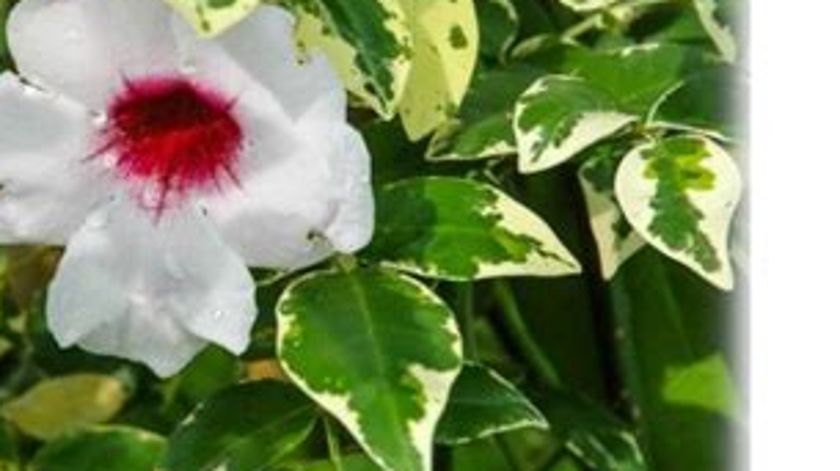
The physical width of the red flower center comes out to 2.2 cm.
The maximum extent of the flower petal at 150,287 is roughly 3.3 cm.
